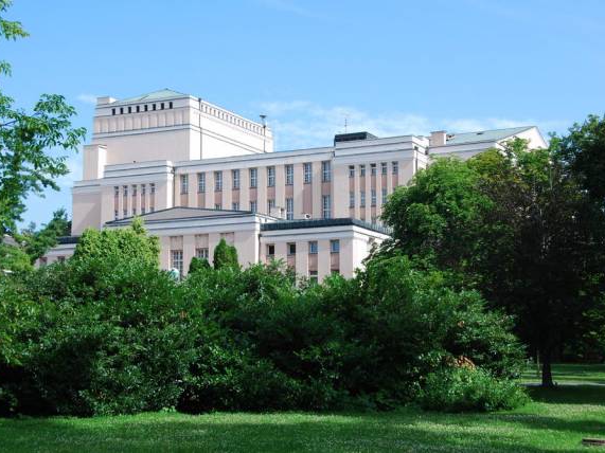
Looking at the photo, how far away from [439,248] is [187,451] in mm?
40500

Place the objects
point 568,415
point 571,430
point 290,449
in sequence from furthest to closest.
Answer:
point 568,415 > point 571,430 > point 290,449

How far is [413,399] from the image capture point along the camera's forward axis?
2201 centimetres

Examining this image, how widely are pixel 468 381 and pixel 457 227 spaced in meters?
27.3

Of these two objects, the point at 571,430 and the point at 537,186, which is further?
the point at 537,186

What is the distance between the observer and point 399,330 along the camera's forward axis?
22260 mm

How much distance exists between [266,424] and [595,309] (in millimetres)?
17927

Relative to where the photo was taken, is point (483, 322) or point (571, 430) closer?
point (571, 430)

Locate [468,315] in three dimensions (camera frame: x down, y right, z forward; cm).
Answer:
(240, 446, 2376)

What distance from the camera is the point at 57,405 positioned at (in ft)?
64.1

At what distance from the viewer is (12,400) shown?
19.7 meters

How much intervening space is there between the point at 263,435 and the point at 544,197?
1979cm

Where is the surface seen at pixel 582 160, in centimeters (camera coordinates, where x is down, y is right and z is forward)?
(-220, 931, 2948)

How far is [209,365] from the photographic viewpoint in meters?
21.1

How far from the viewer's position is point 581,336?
3179cm

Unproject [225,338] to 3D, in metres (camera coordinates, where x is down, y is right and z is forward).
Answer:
(2.73, -1.89, 21.74)

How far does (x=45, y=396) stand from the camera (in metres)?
19.5

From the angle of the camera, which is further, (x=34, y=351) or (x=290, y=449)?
(x=34, y=351)

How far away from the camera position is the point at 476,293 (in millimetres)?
24598

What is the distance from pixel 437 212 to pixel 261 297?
3309cm

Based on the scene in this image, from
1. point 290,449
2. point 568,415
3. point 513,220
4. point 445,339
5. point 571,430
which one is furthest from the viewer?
point 513,220

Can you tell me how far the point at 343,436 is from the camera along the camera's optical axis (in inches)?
589

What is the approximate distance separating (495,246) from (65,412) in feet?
57.3
